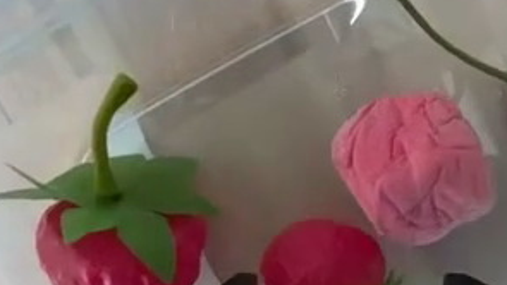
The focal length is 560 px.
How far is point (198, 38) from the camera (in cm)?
12.2
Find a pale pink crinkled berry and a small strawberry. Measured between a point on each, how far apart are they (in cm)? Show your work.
Pale pink crinkled berry: pixel (411, 165), depth: about 10.3 cm
Small strawberry: pixel (323, 278), depth: about 10.9 cm
Offset in the image plane: about 2.7 cm
Depth offset = 10.9 - 10.3 = 0.6 cm
Total distance = sqrt(offset in the image plane^2 + depth offset^2) = sqrt(2.7^2 + 0.6^2) = 2.8 cm
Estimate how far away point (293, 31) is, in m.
0.120
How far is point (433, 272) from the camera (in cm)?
12.7
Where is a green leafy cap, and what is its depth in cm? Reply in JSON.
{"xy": [150, 241], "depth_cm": 10.1}
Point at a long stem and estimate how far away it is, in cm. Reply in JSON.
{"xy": [454, 47], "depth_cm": 11.7}
